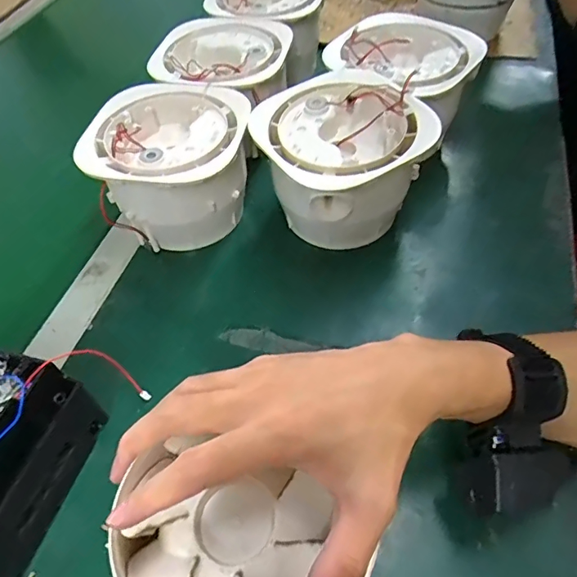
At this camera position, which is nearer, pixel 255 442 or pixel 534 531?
pixel 255 442

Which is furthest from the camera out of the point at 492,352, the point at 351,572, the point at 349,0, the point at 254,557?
the point at 349,0

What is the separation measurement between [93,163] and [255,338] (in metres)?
0.200

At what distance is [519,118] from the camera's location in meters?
0.569

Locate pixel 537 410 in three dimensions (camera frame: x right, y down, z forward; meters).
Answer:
(0.140, 0.069, 0.264)

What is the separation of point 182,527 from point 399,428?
117mm

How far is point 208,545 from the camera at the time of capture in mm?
236

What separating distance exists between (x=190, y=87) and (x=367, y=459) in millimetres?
399

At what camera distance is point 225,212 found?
0.439m

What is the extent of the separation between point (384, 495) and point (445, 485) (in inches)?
4.69

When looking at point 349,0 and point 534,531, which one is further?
point 349,0

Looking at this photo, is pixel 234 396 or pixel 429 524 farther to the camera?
pixel 429 524

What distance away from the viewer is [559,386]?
25.9 centimetres

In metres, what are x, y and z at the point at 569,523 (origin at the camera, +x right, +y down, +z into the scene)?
(0.170, 0.143, 0.284)

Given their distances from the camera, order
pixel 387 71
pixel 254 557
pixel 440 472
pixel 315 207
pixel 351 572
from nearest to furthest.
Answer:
pixel 351 572
pixel 254 557
pixel 440 472
pixel 315 207
pixel 387 71

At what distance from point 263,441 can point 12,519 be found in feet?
0.593

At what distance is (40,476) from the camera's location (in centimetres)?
29.2

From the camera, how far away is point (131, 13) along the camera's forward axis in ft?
4.737

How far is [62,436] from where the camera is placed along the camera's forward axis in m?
0.306

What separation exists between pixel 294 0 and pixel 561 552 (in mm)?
634

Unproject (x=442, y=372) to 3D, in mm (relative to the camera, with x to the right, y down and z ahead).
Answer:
(80, 44, 244)

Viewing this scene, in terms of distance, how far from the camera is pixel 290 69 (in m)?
0.600

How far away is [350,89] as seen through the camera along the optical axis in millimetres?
442
